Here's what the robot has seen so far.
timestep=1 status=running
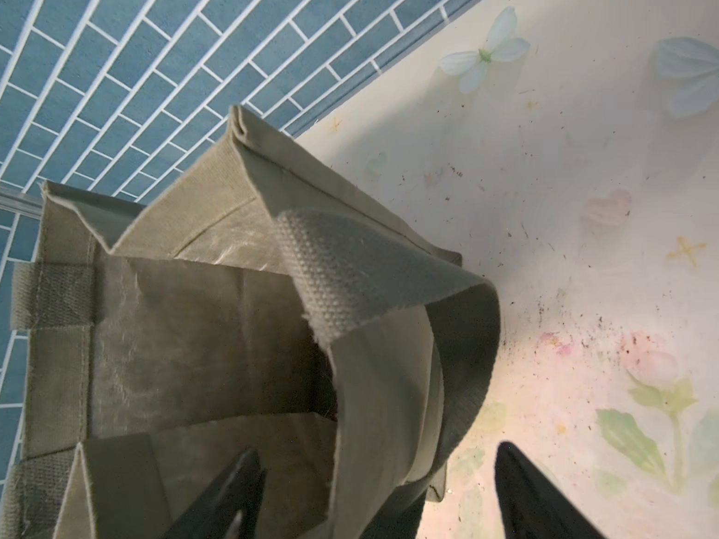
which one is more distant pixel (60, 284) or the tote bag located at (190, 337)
The tote bag located at (190, 337) is farther.
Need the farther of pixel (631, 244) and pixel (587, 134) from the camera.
Pixel (587, 134) is deeper.
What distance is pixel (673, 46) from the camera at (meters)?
It's roughly 0.296m from the lens.
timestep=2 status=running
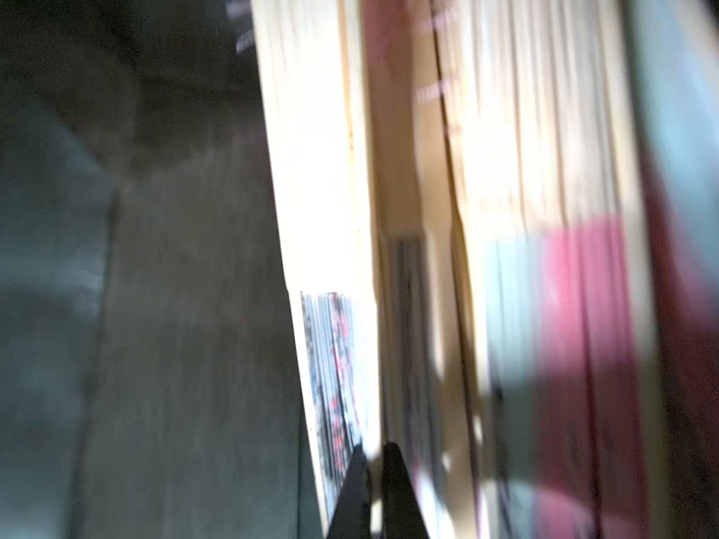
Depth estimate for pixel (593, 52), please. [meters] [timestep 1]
Approximately 0.337m.
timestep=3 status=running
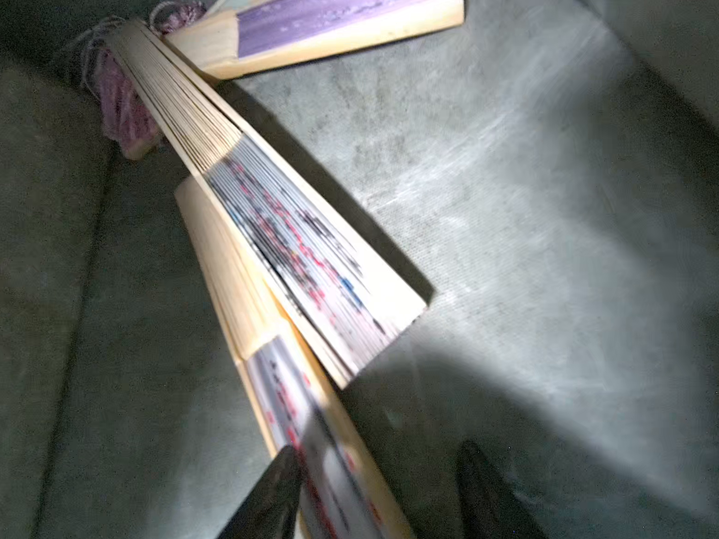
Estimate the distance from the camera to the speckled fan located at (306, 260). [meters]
The speckled fan located at (306, 260) sits about 0.105m away.
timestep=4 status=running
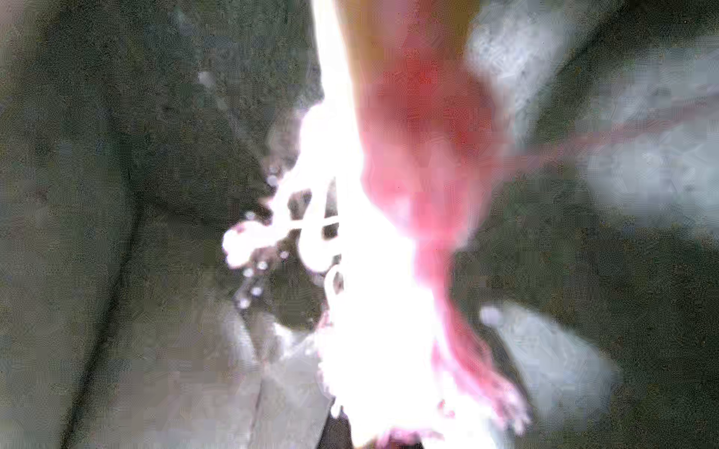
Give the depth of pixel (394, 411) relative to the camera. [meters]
Roughly 0.071m.
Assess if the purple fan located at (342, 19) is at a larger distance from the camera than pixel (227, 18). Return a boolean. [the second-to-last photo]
False
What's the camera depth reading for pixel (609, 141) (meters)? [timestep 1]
Roughly 0.307m.
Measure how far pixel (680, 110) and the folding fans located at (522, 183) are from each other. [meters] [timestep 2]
About 0.031m apart.
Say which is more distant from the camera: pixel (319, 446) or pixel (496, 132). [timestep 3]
It would be pixel (496, 132).
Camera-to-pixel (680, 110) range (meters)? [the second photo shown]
Roughly 0.063m from the viewpoint.
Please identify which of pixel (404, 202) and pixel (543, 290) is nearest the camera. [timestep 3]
Pretty sure it's pixel (543, 290).
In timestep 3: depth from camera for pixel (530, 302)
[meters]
Looks like 0.097m.
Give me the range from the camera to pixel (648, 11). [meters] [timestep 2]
I'd estimate 0.065m.
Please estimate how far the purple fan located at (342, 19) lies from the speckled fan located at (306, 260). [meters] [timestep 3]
About 0.095m.
